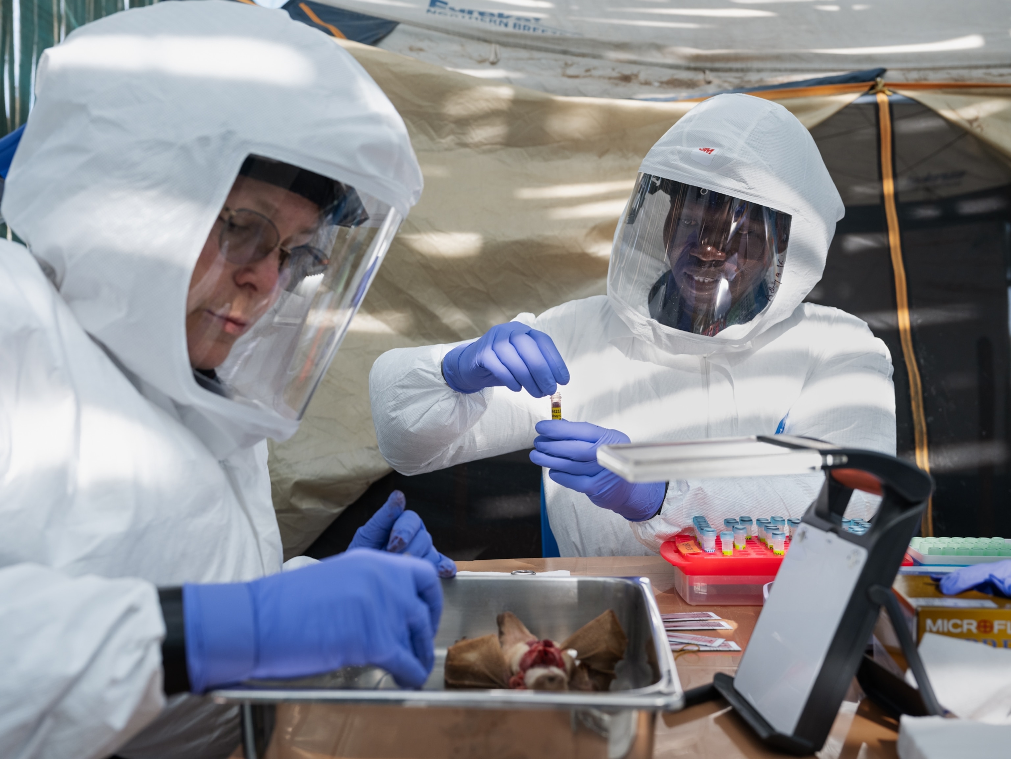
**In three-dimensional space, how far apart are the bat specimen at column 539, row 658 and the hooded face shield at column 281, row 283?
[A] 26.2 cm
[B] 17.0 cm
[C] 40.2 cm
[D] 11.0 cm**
C

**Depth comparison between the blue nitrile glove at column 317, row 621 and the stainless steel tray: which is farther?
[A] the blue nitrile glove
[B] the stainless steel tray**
B

